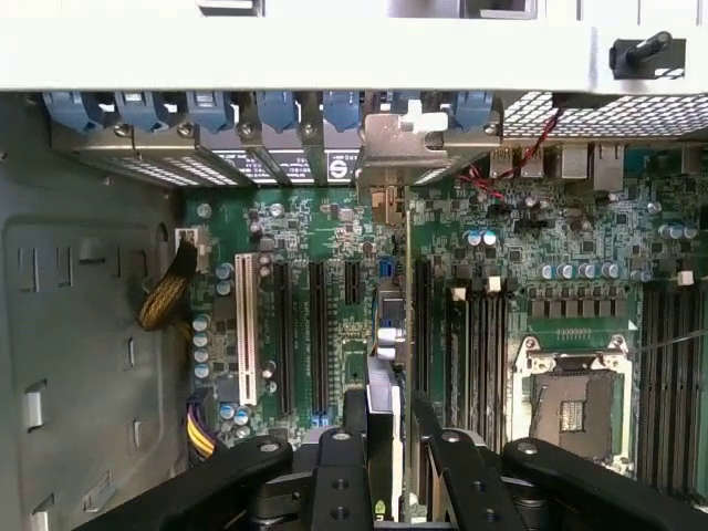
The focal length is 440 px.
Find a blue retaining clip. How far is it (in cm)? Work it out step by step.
Position in the image: (277, 110)
Edge pixels: (258, 112), (298, 112)
Size in the image = 298 − 258 = 40 px
Actual size ≈ 1.2 cm
Distance from the camera = focal length × actual size / size in the image = 440 × 1.2 / 40 = 13.2 cm
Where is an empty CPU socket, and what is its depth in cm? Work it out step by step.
Position in the image: (570, 404)
Edge pixels: (534, 410), (610, 415)
Size in the image = √((610 − 534)² + (415 − 410)²) = 76 px
Actual size ≈ 4.9 cm
Distance from the camera = focal length × actual size / size in the image = 440 × 4.9 / 76 = 28.4 cm
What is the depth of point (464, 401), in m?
0.263
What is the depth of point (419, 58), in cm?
10.3
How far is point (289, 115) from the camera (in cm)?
13.3
